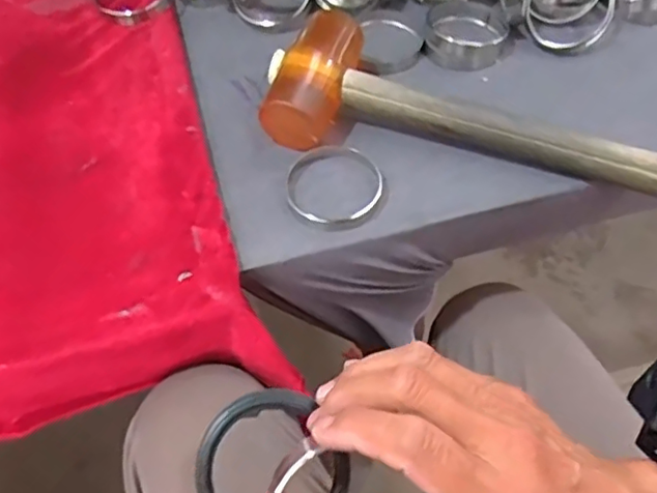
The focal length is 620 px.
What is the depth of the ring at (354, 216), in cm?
45.1
